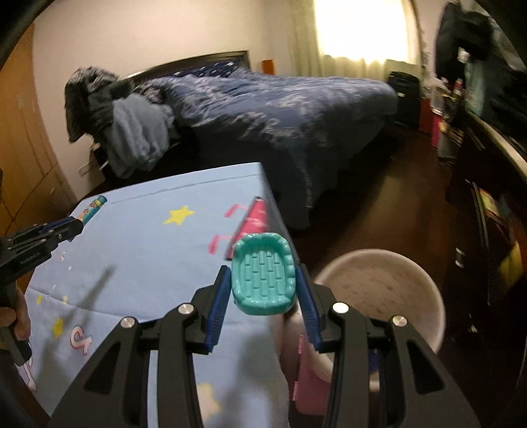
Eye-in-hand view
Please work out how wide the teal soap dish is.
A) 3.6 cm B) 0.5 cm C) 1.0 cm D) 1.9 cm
A) 3.6 cm
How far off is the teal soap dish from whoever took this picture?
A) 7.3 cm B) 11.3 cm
B) 11.3 cm
